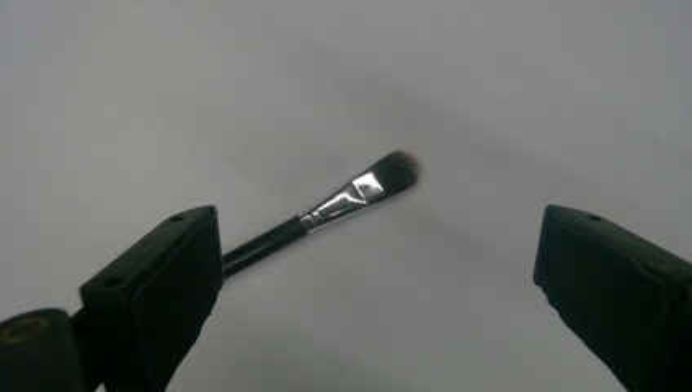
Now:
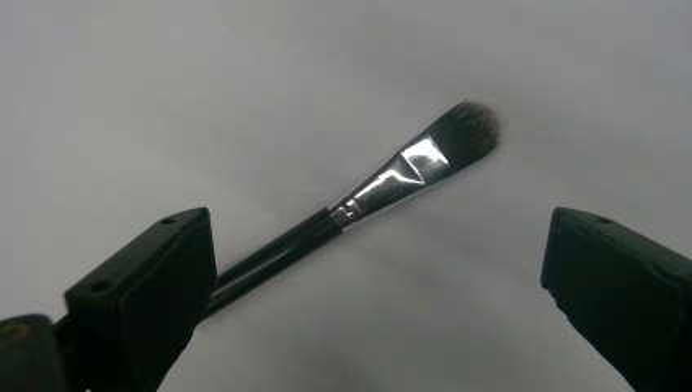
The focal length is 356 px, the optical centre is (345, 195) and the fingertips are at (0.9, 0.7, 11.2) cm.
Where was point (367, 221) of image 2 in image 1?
[327, 226]
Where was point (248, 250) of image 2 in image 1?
[232, 245]
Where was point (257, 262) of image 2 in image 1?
[238, 255]
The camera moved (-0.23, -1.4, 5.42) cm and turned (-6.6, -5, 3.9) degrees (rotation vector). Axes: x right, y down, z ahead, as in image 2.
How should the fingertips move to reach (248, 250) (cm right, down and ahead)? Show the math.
In image 1: (232, 245)
Lens distortion: small
Without the rotation = (232, 245) rotated by (6.6, 5, -3.9) degrees = (268, 209)
Parallax in y = 209 - 250 = -41 px
Pixels from centre = 209 - 195 = 14 px
Depth = (focal length · move down - pixels from centre · move ahead) / parallax = (356 · (-1.4) - 14 · 5.42) / (-41) = (-498.4 - 75.88) / (-41) = -574.28 / (-41) = 14.0 cm
Right of the camera = (x - centre x) · depth / focal length = (248 - 345) · 14.0 / 356 = -3.8 cm
Down from the camera = (y - centre y) · depth / focal length = (250 - 195) · 14.0 / 356 = 2.2 cm
From the fingertips = (right, down, depth) - fingertips = (-3.8, 2.2, 14.0) - (0.9, 0.7, 11.2) = (-4.7, 1.5, 2.8) cm
If I closed now, would that point be between the fingertips? no
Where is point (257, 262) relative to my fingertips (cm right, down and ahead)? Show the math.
In image 1: (238, 255)
Lens distortion: small
Without the rotation = (238, 255) rotated by (6.6, 5, -3.9) degrees = (275, 218)
Parallax in y = 218 - 262 = -44 px
Pixels from centre = 218 - 195 = 23 px
Depth = (focal length · move down - pixels from centre · move ahead) / parallax = (356 · (-1.4) - 23 · 5.42) / (-44) = (-498.4 - 124.66) / (-44) = -623.06 / (-44) = 14.2 cm
Right of the camera = (x - centre x) · depth / focal length = (257 - 345) · 14.2 / 356 = -3.5 cm
Down from the camera = (y - centre y) · depth / focal length = (262 - 195) · 14.2 / 356 = 2.7 cm
From the fingertips = (right, down, depth) - fingertips = (-3.5, 2.7, 14.2) - (0.9, 0.7, 11.2) = (-4.4, 2.0, 3.0) cm
If I closed now, would that point be between the fingertips? no
